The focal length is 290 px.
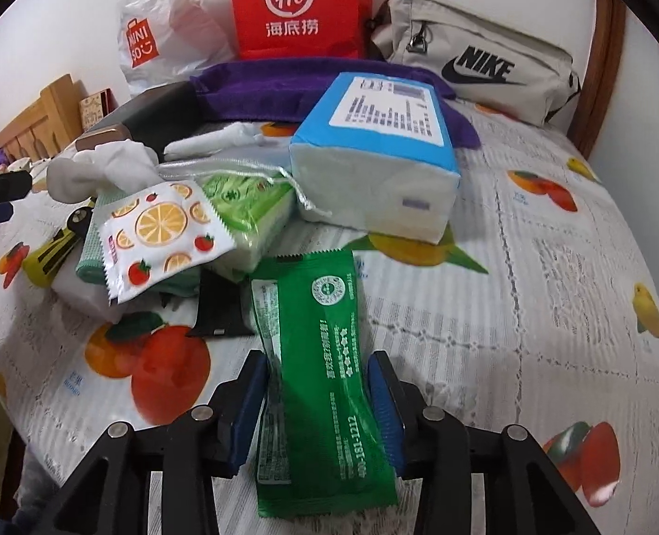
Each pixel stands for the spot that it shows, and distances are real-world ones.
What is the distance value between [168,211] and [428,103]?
0.616ft

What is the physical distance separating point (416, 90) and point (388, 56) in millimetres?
308

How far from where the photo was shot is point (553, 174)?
24.8 cm

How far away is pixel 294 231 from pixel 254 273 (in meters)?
0.041

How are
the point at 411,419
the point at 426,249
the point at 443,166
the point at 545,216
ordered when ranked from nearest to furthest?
the point at 411,419
the point at 443,166
the point at 426,249
the point at 545,216

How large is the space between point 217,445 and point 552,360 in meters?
0.162

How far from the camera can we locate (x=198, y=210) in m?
0.128

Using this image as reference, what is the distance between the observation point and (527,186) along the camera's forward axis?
0.221 meters

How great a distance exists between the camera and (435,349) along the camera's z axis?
12.6 cm

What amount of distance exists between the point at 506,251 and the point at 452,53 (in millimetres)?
364

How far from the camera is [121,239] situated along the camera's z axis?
4.37 inches

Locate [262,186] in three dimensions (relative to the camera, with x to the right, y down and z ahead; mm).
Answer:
(-35, -43, 145)

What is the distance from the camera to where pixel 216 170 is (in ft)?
0.483

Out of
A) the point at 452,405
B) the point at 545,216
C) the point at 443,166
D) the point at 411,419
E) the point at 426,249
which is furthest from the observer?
the point at 545,216

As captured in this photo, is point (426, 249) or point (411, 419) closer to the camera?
point (411, 419)

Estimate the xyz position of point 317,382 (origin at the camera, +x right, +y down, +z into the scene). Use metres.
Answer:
(-0.004, 0.044, 0.105)

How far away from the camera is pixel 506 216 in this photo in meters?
0.190

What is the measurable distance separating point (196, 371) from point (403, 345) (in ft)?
0.318

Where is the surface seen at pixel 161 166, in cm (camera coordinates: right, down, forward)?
(-9.9, -6.2, 14.5)

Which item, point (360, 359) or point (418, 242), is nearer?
point (360, 359)

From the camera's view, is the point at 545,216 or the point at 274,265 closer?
the point at 274,265

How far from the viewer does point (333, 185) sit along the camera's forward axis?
0.503 feet

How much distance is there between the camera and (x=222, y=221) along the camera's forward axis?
0.432 ft
